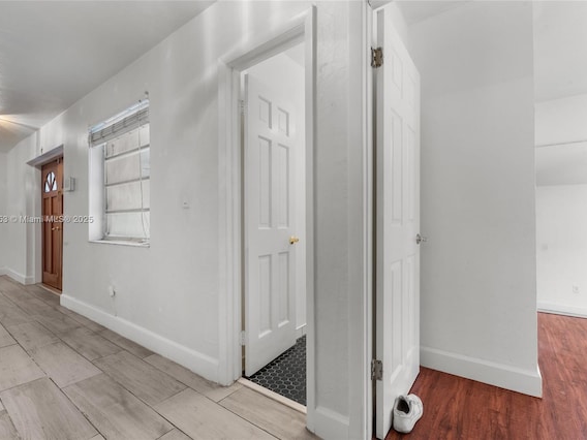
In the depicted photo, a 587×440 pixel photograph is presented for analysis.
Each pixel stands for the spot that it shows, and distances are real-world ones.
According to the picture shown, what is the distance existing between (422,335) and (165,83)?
2.77 metres

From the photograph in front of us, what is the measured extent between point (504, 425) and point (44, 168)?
6342 mm

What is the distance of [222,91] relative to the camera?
6.08ft

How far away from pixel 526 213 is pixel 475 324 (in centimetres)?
80

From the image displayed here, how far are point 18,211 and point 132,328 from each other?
4561mm

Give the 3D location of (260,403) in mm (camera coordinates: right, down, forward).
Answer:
(-190, 1066, 1663)

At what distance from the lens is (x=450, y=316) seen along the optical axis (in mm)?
2052

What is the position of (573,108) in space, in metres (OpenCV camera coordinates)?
(2.93, -1.16, 3.02)

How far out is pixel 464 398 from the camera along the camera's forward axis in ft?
5.65

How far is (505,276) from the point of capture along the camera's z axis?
189cm

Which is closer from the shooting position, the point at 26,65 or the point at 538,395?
the point at 538,395

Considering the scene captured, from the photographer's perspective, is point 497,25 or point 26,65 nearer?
point 497,25

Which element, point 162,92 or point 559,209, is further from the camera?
point 559,209

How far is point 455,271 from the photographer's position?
205 cm

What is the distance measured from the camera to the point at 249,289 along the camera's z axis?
1.94 metres

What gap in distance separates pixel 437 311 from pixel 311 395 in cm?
118

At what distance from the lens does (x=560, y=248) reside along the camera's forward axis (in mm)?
3276

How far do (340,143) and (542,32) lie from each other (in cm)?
217

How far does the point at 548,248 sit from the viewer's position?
3.35 m

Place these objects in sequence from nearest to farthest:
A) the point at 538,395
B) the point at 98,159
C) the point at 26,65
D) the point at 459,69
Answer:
the point at 538,395, the point at 459,69, the point at 26,65, the point at 98,159

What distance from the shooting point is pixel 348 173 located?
1.35m

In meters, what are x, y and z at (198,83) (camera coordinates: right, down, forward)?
(-0.67, -0.97, 2.01)

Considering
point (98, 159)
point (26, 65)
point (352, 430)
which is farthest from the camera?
point (98, 159)
